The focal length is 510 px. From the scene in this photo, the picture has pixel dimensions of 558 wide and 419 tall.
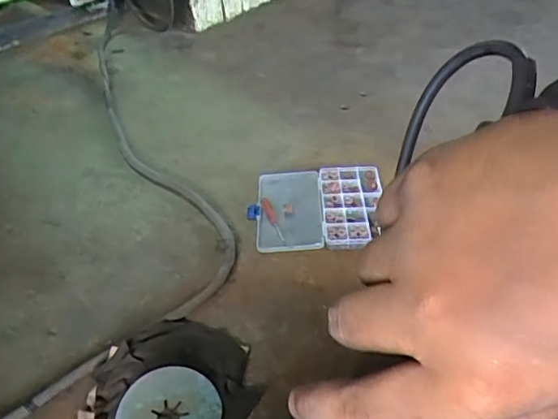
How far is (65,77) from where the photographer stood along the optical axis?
1.150 meters

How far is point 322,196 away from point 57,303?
0.406m

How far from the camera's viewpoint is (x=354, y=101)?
1.037 metres

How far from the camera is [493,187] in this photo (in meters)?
0.139

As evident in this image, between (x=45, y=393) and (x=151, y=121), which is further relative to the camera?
(x=151, y=121)

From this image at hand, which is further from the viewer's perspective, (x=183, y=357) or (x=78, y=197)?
(x=78, y=197)

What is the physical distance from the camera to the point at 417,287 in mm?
143

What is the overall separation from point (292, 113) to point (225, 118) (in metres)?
0.136

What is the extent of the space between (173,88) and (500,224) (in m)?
0.987

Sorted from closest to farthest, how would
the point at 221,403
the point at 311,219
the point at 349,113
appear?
1. the point at 221,403
2. the point at 311,219
3. the point at 349,113

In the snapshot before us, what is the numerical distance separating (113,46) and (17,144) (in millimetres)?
397

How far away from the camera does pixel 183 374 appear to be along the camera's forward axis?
581 mm

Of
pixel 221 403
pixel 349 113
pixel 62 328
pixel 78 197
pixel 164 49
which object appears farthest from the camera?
pixel 164 49

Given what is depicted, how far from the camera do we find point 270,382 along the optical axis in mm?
596

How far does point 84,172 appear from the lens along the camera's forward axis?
926mm

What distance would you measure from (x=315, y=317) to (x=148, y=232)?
11.43 inches

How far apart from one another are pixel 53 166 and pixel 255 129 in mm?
363

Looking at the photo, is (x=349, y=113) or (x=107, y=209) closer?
(x=107, y=209)

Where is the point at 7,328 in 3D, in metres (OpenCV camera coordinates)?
(-0.341, 0.150, 0.672)

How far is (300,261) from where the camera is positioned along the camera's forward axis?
2.398 ft

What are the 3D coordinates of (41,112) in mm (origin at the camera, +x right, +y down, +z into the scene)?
(-472, -193, 1059)

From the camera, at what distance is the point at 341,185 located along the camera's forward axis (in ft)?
2.709

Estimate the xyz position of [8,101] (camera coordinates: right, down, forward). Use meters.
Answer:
(-0.557, -0.222, 1.101)
